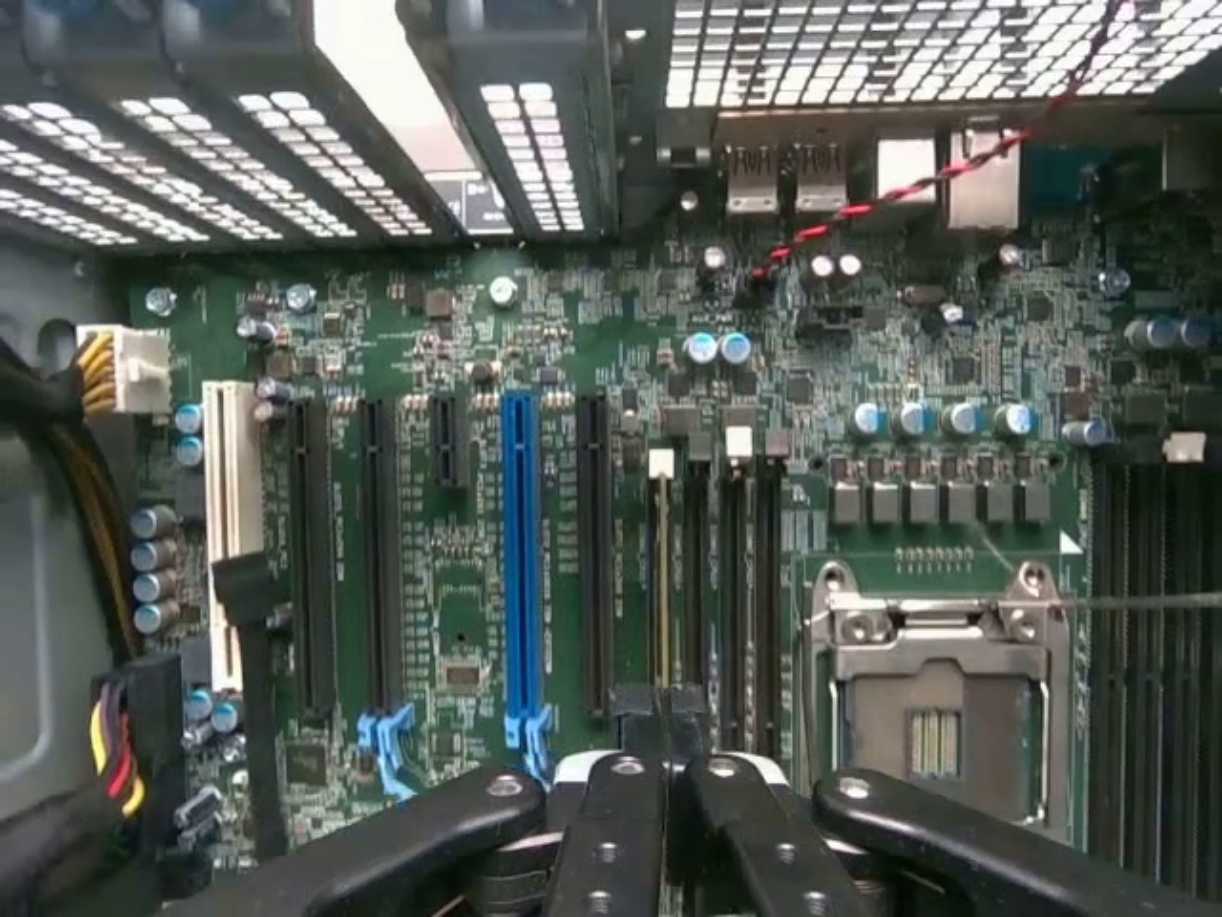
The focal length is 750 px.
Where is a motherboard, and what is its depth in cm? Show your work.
Position in the image: (541, 482)
Opposite edges: (145, 553), (1090, 527)
Apparent size = √((1090 − 145)² + (553 − 527)²) = 945 px
Real size ≈ 26.9 cm
Distance = focal length × real size / apparent size = 750 × 26.9 / 945 = 21.3 cm
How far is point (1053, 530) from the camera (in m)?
0.211
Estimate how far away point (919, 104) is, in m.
0.173
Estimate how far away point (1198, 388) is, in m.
0.208
